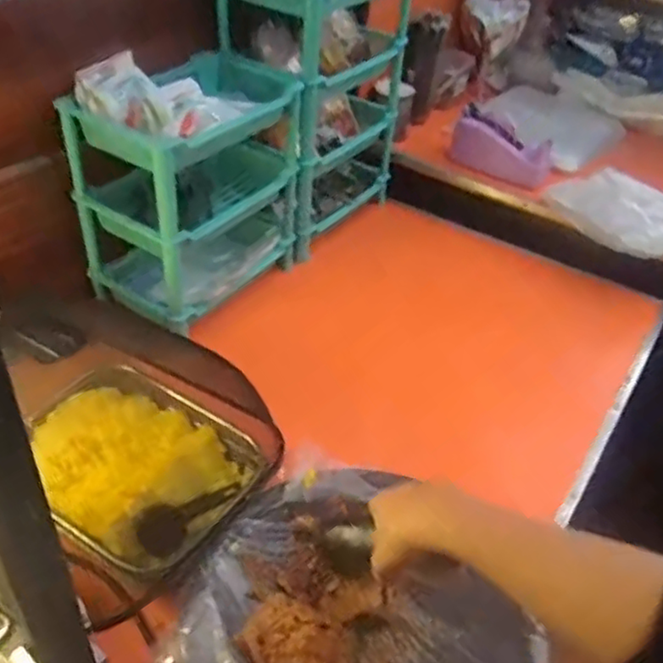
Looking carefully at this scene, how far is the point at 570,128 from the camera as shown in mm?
1776

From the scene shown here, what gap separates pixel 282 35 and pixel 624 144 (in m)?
1.058

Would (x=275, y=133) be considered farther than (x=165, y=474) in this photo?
Yes

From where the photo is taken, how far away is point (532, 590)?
1.419ft

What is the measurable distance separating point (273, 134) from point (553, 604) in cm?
89.0

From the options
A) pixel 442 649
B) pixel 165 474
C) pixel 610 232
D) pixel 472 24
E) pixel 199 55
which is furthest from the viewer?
pixel 472 24

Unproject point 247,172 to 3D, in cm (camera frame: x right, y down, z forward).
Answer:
(-14.3, -27.2, 111.6)

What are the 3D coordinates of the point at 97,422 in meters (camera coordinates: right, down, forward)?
(-0.296, 0.115, 0.823)

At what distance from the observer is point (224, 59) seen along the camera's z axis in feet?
3.386

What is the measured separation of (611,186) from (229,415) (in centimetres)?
86.2

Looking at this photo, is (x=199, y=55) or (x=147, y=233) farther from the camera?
(x=199, y=55)

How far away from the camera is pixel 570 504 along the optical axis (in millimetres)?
838

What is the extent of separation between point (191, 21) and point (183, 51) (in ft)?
0.151

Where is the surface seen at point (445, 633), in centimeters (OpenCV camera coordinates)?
(11.3, 29.9, 64.4)

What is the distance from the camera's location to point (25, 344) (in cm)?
72.7

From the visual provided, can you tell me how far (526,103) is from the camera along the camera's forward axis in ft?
5.569

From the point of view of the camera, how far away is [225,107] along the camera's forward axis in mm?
929

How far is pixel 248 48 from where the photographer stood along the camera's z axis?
1.081 m

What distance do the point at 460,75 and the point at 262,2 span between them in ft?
2.541

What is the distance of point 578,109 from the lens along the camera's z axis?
1.714 metres

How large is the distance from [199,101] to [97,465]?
19.57 inches

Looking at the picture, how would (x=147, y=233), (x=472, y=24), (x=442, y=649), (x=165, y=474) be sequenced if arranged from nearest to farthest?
(x=442, y=649), (x=165, y=474), (x=147, y=233), (x=472, y=24)

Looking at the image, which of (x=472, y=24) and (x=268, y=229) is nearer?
(x=268, y=229)
